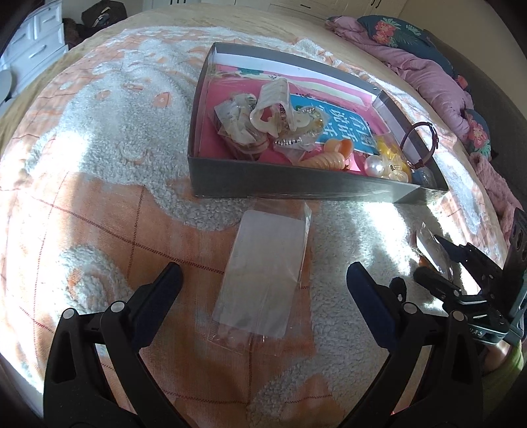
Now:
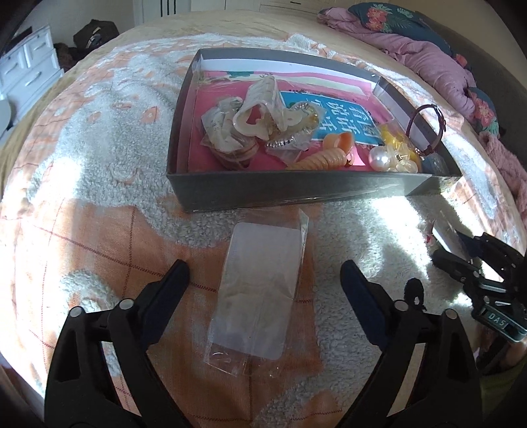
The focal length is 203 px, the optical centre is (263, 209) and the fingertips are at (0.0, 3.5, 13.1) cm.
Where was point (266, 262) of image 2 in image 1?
[273, 248]
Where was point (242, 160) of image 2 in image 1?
[255, 153]
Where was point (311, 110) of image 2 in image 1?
[317, 115]
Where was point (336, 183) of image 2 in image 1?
[334, 184]
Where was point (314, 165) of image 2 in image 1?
[317, 165]
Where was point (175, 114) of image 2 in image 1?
[192, 102]
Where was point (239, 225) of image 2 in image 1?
[249, 212]
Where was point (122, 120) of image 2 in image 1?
[133, 101]
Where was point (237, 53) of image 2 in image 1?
[249, 51]
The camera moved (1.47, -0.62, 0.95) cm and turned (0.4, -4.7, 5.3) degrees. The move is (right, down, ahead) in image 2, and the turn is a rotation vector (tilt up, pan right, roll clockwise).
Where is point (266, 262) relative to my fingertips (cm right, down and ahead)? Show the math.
Same point in image 1: (273, 248)
Lens distortion: small
With the camera's turn undone = (273, 248) rotated by (-0.4, 4.7, -5.3) degrees = (293, 248)
Shift in x = 293 − 266 = 27 px
Pixels from centre = 293 − 263 = 30 px
Depth = (focal length × move right − pixels from centre × move ahead) / shift = (203 × 1.47 − 30 × 0.95) / 27 = (298.41 − 28.5) / 27 = 269.91 / 27 = 10.0 cm
Right of the camera = (x − centre x) × depth / focal length = (266 − 263) × 10.0 / 203 = 0.1 cm
Down from the camera = (y − centre y) × depth / focal length = (262 − 209) × 10.0 / 203 = 2.6 cm
Offset = (right, down, depth) − fingertips = (0.1, 2.6, 10.0) − (0.0, 3.5, 13.1) = (0.1, -0.9, -3.1) cm
Would closing now pinch that exact spot? maybe
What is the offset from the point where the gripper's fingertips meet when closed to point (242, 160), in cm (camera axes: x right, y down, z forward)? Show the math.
Same point in image 1: (255, 153)
Lens distortion: small
With the camera's turn undone = (255, 153) rotated by (-0.4, 4.7, -5.3) degrees = (267, 155)
Shift in x = 267 − 242 = 25 px
Pixels from centre = 267 − 263 = 4 px
Depth = (focal length × move right − pixels from centre × move ahead) / shift = (203 × 1.47 − 4 × 0.95) / 25 = (298.41 − 3.8) / 25 = 294.61 / 25 = 11.8 cm
Right of the camera ≈ -1.2 cm
Down from the camera ≈ -3.0 cm
Offset = (right, down, depth) − fingertips = (-1.2, -3.0, 11.8) − (0.0, 3.5, 13.1) = (-1.2, -6.5, -1.3) cm
Would closing now pinch that exact spot? no
